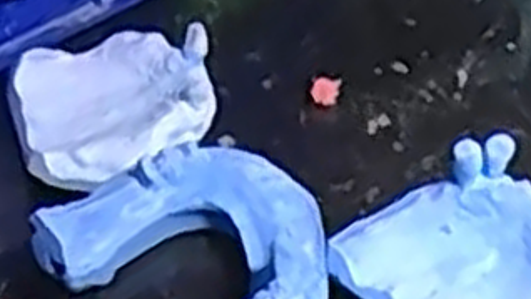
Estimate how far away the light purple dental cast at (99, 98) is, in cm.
37.4
